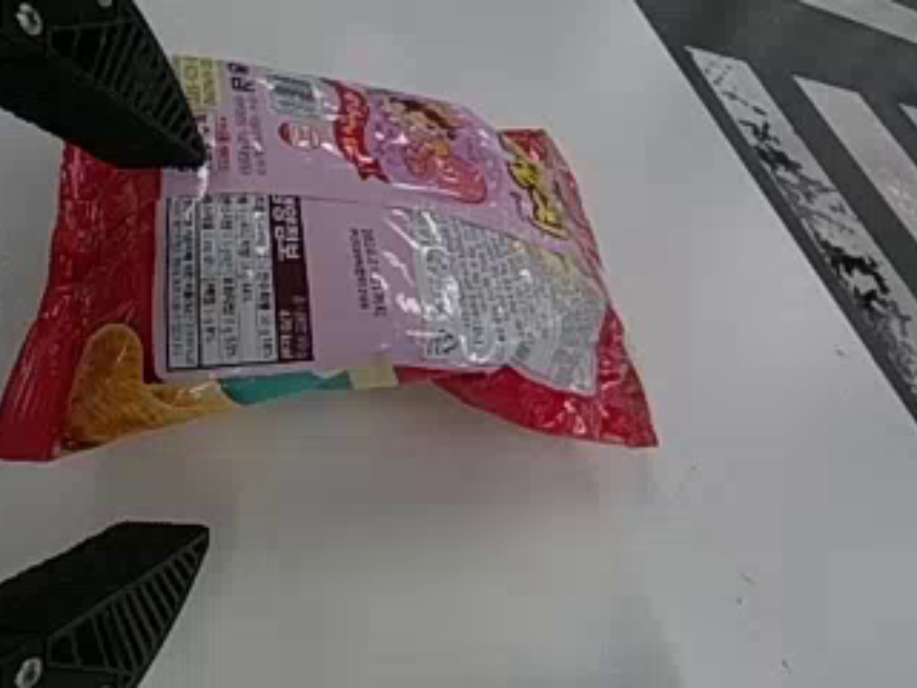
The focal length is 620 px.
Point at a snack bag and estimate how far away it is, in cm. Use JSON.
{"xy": [365, 256], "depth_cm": 19.5}
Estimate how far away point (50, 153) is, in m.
0.254
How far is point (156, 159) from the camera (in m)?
0.184
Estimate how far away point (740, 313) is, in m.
0.390
